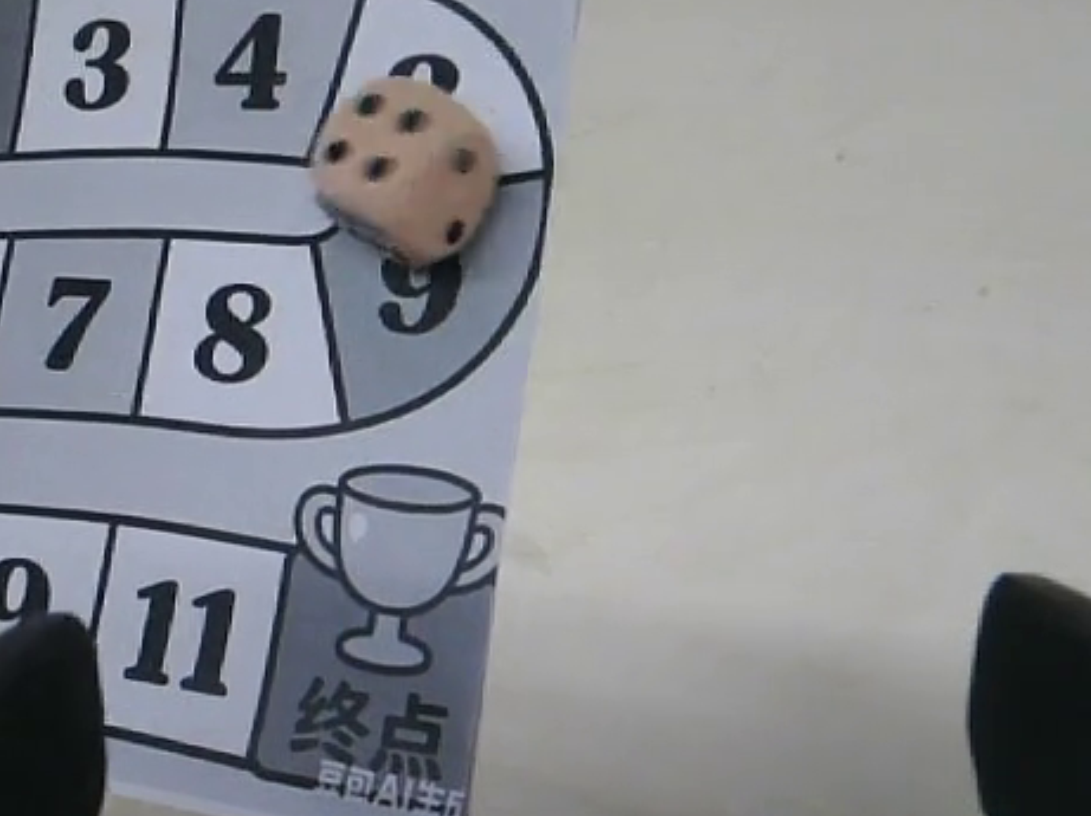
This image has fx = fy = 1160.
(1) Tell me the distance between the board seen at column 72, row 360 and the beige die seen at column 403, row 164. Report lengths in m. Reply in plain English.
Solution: The estimated distance from the beige die seen at column 403, row 164 to the board seen at column 72, row 360 is 0.10 m.
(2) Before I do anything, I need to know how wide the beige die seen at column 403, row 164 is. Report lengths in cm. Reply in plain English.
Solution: Measured across, the beige die seen at column 403, row 164 comes to 4 cm.
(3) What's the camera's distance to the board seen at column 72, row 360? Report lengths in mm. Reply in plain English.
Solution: From the lens, the board seen at column 72, row 360 is about 283 mm away.
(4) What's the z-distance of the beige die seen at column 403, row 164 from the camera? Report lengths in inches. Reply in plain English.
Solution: The beige die seen at column 403, row 164 has a depth from the camera of 9 in.
